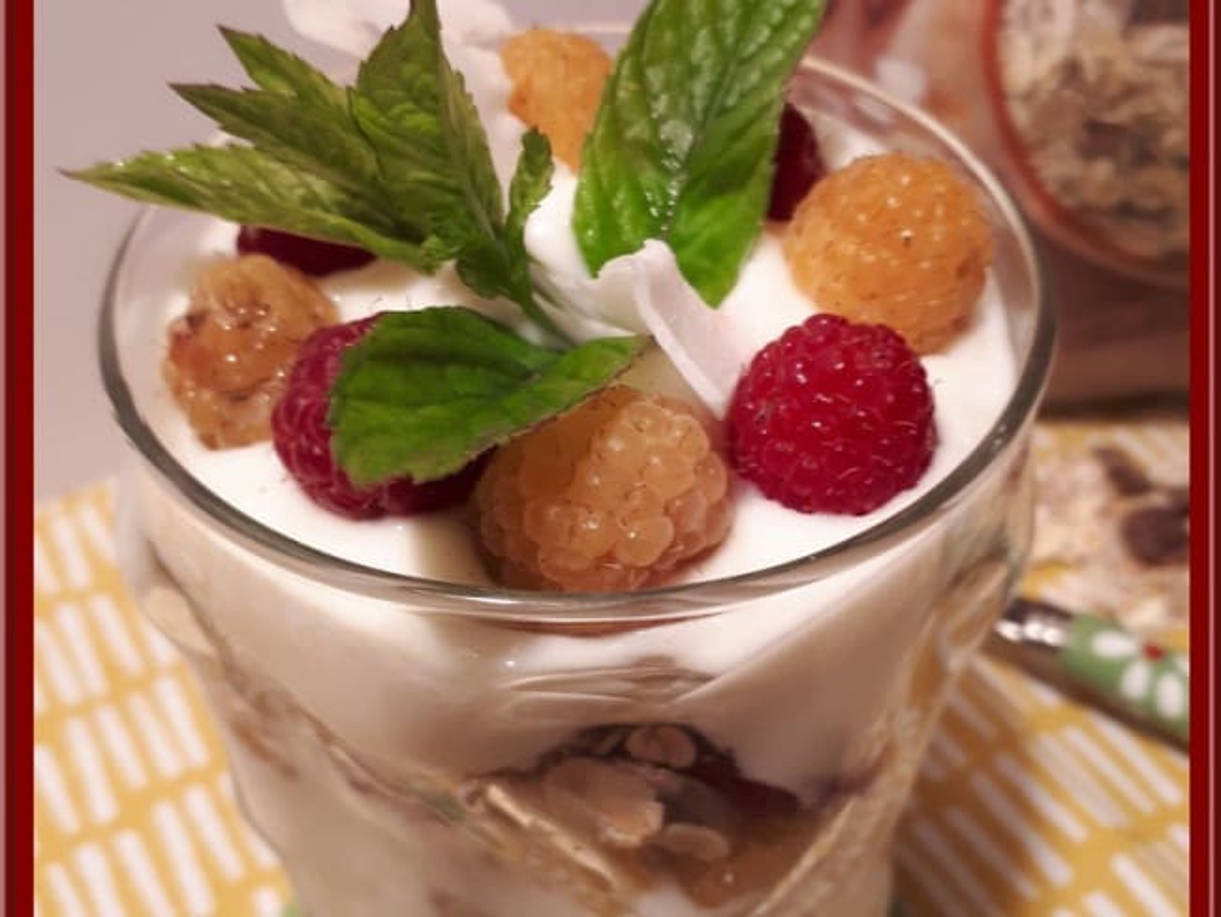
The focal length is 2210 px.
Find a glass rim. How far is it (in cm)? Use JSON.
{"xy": [647, 596], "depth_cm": 17.5}
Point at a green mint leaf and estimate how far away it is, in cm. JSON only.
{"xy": [260, 196], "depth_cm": 19.6}
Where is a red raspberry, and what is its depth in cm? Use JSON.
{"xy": [833, 418], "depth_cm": 18.8}
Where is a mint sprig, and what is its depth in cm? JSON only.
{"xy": [453, 389], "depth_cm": 18.1}
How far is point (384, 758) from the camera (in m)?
0.19
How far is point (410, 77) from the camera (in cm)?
18.0
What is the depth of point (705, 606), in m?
0.18
